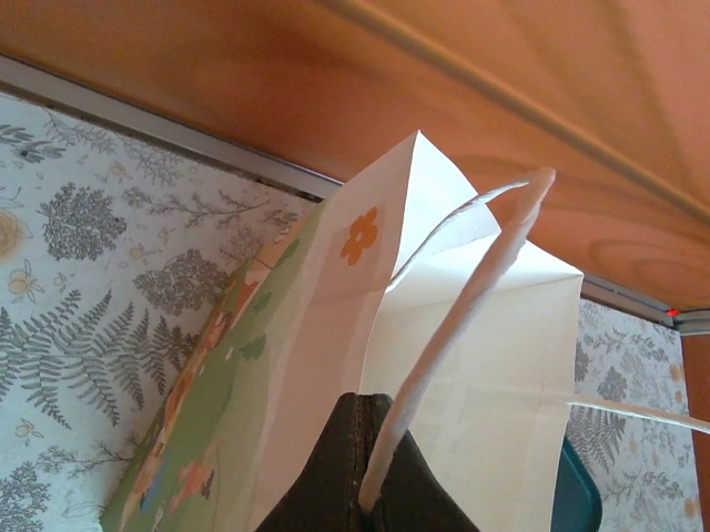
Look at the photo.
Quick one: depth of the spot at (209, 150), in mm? 408 mm.
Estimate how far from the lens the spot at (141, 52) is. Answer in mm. 335 mm.
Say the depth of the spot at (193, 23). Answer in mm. 308 mm.
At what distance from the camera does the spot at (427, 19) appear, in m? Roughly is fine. 0.29 m.
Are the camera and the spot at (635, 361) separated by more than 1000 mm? No.
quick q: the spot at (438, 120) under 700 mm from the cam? Yes.
